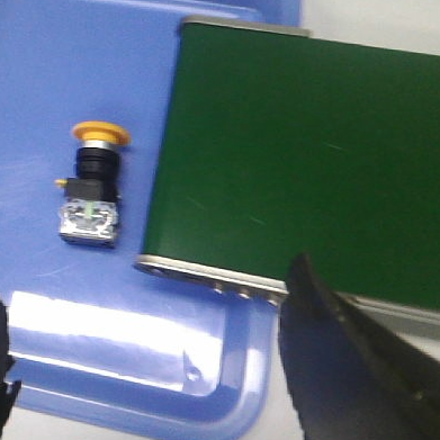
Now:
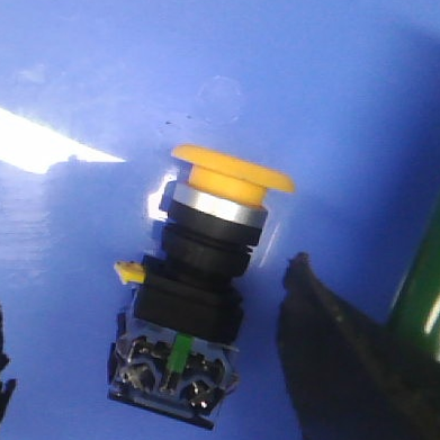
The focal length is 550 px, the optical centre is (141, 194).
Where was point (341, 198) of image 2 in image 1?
hidden
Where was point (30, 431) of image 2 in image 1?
[30, 287]
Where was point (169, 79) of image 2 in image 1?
[77, 113]
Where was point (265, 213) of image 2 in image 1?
[118, 144]
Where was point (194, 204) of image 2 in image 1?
[86, 147]
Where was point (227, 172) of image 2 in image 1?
[96, 128]
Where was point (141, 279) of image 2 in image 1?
[66, 182]
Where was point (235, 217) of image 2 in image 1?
[103, 146]
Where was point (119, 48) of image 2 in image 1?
[52, 106]
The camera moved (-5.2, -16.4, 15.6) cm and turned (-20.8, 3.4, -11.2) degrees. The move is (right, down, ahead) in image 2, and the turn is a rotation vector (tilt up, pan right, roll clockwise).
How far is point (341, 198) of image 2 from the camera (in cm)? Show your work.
Match in image 1: hidden, so can't triangulate
Depth: about 19.0 cm
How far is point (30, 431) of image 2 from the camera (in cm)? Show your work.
Match in image 1: (30, 287)
Lens distortion: small
Corrected for the turn = (30, 287) rotated by (20.8, -3.4, 11.2) degrees = (-3, 59)
Shift in y = 59 - 431 = -372 px
Pixels from centre = 59 - 194 = -135 px
Depth = (focal length * move down - pixels from centre * move ahead) / shift = (550 * (-16.4) - (-135) * 15.6) / (-372) = (-9020 - (-2106)) / (-372) = -6914 / (-372) = 18.6 cm
